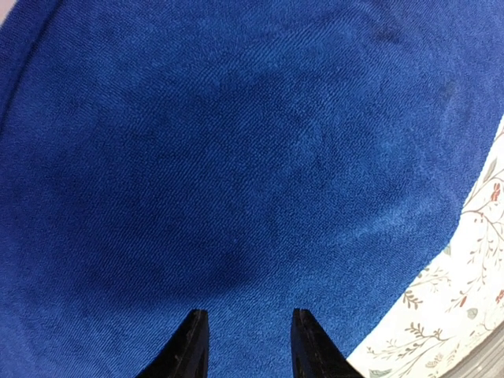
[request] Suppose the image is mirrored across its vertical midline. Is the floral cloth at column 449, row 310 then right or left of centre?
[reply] left
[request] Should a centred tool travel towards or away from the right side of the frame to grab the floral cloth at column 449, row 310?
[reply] towards
